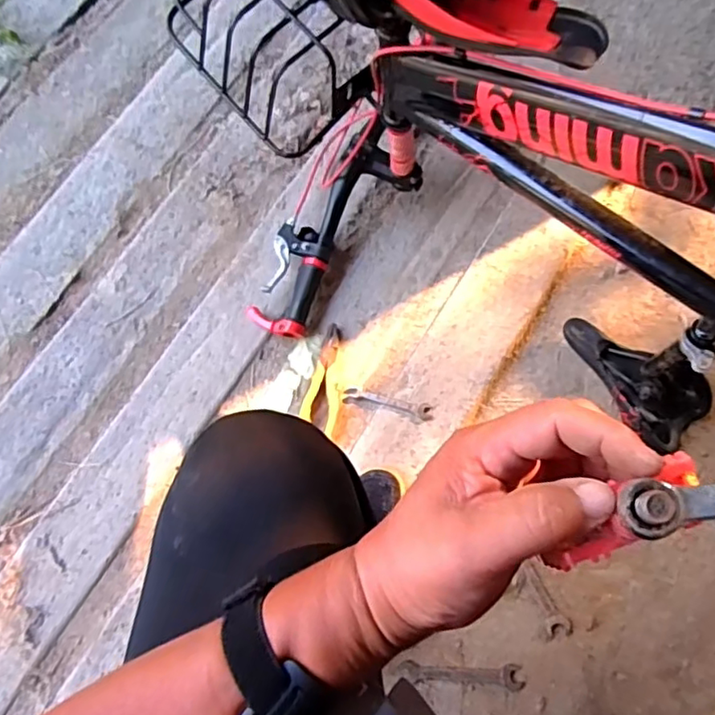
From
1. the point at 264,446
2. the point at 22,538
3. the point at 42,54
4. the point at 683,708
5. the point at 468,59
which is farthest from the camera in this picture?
the point at 42,54

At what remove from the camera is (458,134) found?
2.284ft

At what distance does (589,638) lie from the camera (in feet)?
2.453

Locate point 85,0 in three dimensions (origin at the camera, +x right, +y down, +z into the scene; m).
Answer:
(-0.442, -0.581, 1.080)

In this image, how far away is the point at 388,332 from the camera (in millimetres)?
892

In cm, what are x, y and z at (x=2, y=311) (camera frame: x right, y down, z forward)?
(-50.7, -6.1, 91.3)

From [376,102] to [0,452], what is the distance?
2.235 ft

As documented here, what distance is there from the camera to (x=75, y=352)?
2.940 ft

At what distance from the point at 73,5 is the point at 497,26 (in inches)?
32.59

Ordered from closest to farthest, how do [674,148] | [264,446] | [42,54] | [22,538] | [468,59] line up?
[264,446]
[674,148]
[468,59]
[22,538]
[42,54]

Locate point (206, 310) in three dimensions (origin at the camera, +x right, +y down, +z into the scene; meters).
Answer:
(-0.217, -0.064, 0.912)

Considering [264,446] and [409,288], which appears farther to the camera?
[409,288]

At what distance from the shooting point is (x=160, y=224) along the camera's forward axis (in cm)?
96.0

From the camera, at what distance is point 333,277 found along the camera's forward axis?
3.048ft

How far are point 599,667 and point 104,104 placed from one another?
3.615 ft

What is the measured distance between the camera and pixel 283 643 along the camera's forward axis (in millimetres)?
261

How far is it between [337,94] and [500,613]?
0.687 m

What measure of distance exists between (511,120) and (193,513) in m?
0.473

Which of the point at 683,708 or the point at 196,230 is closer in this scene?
the point at 683,708

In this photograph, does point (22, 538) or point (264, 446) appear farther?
point (22, 538)

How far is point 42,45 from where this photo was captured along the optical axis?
105.3cm

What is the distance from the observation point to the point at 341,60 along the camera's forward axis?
3.416 ft

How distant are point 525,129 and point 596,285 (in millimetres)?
404
